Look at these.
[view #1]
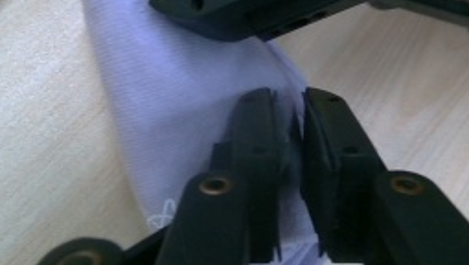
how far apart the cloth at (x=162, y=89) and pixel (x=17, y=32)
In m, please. Measured point to point, the cloth at (x=162, y=89) and pixel (x=17, y=32) are 0.051m apart.
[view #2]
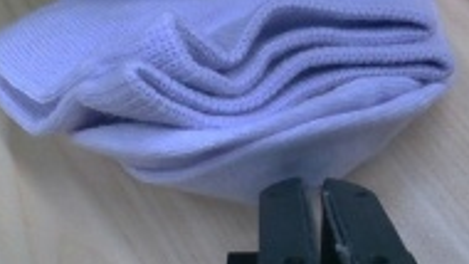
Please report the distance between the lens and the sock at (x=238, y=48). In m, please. The sock at (x=238, y=48) appears at a camera distance of 0.101m.
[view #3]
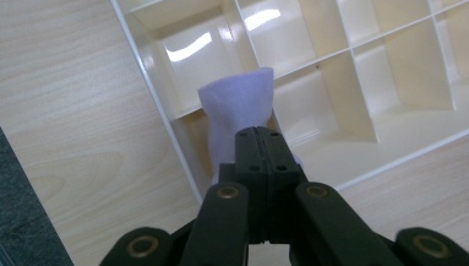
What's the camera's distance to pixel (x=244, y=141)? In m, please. As far as I can tell, pixel (x=244, y=141) is 0.098m from the camera.
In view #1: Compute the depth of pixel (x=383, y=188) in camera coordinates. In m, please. In camera coordinates, pixel (x=383, y=188) has a depth of 0.064m.
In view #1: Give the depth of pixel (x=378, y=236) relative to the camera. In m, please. The camera's distance to pixel (x=378, y=236) comes out to 0.066m.
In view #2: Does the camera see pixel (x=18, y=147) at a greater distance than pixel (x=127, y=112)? yes
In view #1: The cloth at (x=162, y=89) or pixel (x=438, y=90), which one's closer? Of the cloth at (x=162, y=89) and pixel (x=438, y=90), the one nearer the lens is the cloth at (x=162, y=89).
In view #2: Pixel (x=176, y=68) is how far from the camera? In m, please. Along the camera's viewing axis, pixel (x=176, y=68) is 0.096m out.
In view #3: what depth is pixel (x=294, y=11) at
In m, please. Pixel (x=294, y=11) has a depth from the camera of 0.200m.
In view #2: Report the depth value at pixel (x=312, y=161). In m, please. As far as I can tell, pixel (x=312, y=161) is 0.097m from the camera.
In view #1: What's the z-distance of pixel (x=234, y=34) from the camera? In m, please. Looking through the camera, pixel (x=234, y=34) is about 0.088m away.
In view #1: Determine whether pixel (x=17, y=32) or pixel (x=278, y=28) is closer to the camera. From the camera's viewpoint, the closer of pixel (x=17, y=32) and pixel (x=278, y=28) is pixel (x=278, y=28).
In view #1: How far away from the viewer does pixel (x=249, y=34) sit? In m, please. The distance between the lens and pixel (x=249, y=34) is 0.086m.
